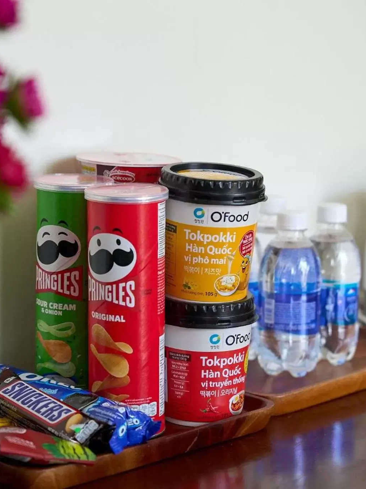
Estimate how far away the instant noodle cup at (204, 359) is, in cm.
87.8
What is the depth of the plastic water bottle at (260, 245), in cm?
120.8
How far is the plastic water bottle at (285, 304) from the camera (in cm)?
110.5
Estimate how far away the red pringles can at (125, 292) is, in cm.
80.7
